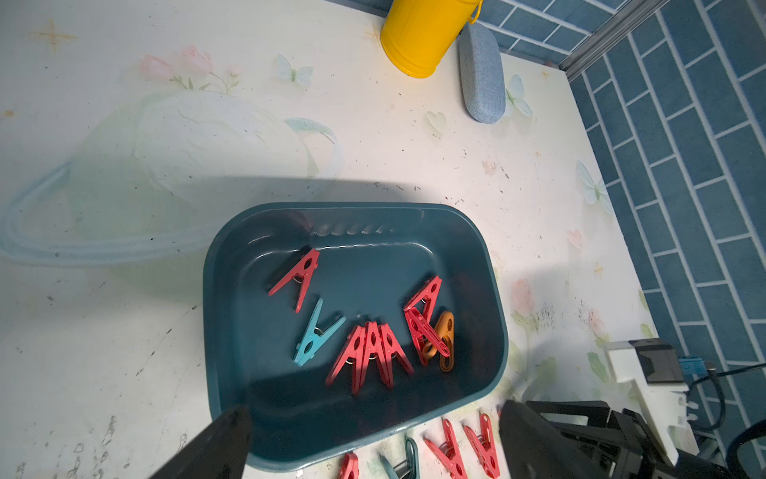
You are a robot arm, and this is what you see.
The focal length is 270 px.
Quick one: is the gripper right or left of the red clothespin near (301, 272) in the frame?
right
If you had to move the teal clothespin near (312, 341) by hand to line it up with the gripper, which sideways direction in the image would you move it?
right
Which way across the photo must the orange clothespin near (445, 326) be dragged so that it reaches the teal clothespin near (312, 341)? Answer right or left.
left
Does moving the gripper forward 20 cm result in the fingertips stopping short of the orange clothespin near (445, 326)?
no
